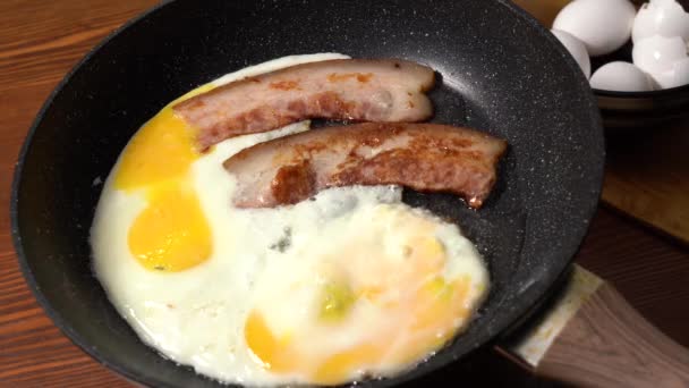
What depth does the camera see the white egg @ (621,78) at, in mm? 852 millimetres
